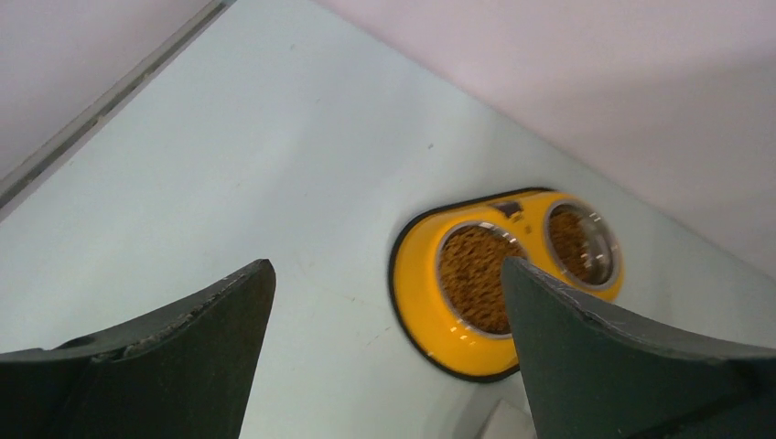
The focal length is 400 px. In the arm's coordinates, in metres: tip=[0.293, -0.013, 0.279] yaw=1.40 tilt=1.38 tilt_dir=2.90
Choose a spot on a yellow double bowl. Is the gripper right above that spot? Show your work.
Yellow double bowl: at (475, 354)
Where the gripper would land: (280, 367)
Error right in the picture ≈ 0.198 m
Error up in the picture ≈ 0.020 m
Picture right, in the arm's axes = (cos(yaw), sin(yaw)) = (cos(1.40), sin(1.40)) = (0.170, 0.985)
Picture up, in the arm's axes = (-sin(yaw), cos(yaw)) = (-0.985, 0.170)
Move = error right × picture right + error up × picture up = 0.198 × (0.170, 0.985) + 0.020 × (-0.985, 0.170) = (0.014, 0.198) m
Goal = tip + move = (0.293, -0.013) + (0.014, 0.198) = (0.307, 0.185) m
Distance to move = √(0.014² + 0.198²) = 0.198 m
Lined up (within 0.02 m)? 0.198 ≥ 0.02, so no
